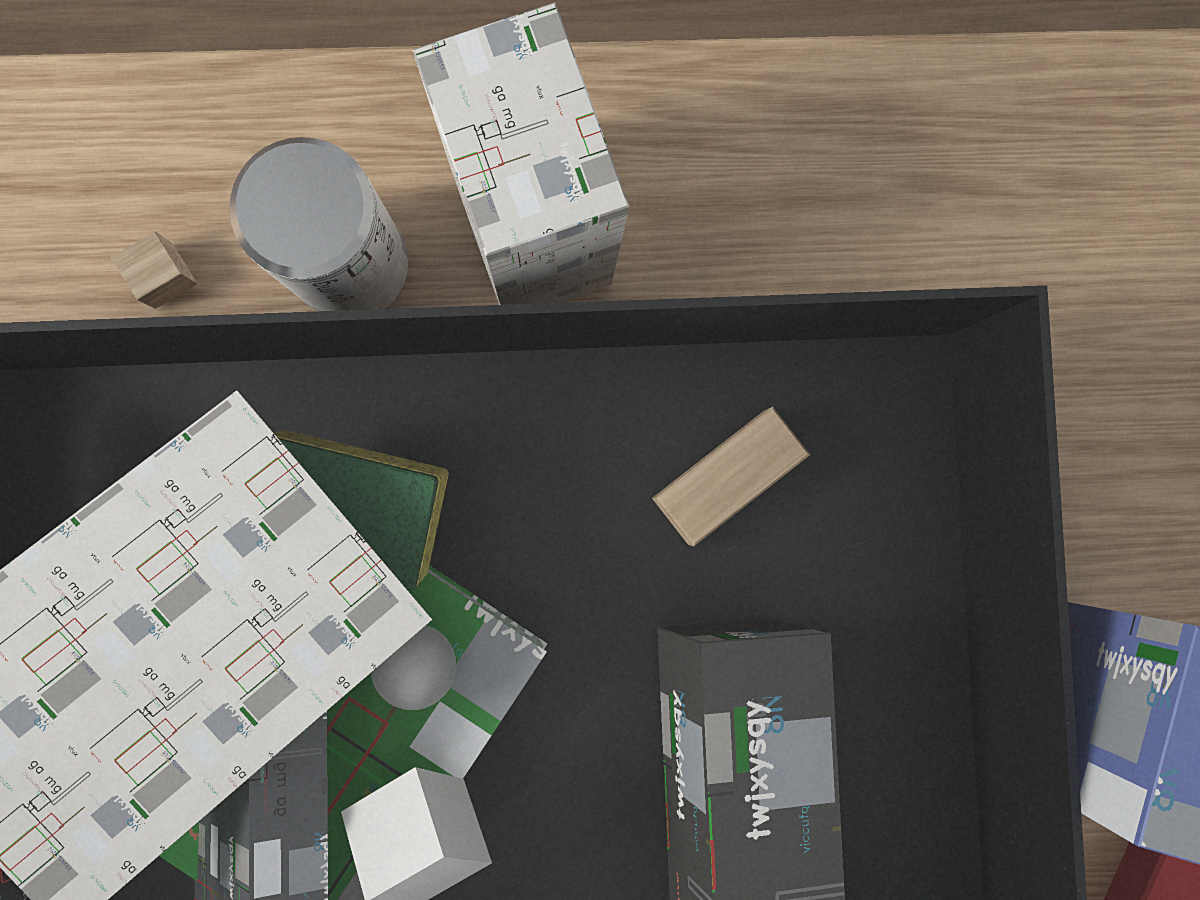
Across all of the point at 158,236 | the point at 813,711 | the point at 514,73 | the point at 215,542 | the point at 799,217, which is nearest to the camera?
the point at 514,73

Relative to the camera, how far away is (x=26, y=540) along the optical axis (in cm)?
60.3

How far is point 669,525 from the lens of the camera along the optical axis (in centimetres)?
61.6

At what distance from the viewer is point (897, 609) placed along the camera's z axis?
61.8 centimetres

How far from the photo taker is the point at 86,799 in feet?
1.564

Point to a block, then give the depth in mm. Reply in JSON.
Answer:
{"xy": [731, 476], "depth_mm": 589}

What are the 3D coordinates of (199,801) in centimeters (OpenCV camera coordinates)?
(-17.9, 15.7, 48.8)

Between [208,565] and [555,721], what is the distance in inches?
8.44

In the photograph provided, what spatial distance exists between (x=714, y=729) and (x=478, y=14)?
1.142 meters

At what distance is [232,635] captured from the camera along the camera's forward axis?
0.496 metres

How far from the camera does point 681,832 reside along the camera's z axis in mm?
567

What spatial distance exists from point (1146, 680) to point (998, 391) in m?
0.159

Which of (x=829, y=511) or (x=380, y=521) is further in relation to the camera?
(x=829, y=511)

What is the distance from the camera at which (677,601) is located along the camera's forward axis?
2.014 ft

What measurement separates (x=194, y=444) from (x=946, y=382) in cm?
40.7

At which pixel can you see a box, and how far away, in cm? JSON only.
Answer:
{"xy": [1138, 726], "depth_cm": 47.5}

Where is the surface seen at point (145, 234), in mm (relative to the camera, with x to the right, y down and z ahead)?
(-257, -122, 617)

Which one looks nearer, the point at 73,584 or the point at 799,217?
the point at 73,584

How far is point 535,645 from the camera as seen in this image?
57.5 cm
